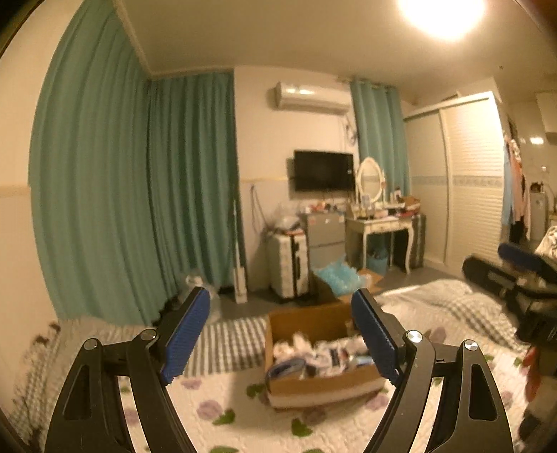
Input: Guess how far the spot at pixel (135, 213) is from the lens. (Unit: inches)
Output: 59 inches.
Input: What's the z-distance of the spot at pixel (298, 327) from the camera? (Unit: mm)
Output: 449 millimeters.
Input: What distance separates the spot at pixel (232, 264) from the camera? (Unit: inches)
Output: 88 inches.
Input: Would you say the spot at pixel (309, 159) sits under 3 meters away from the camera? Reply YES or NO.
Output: YES.
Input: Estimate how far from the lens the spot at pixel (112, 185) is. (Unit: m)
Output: 1.11 meters.
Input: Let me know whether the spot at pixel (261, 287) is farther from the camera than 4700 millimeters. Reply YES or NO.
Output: NO.
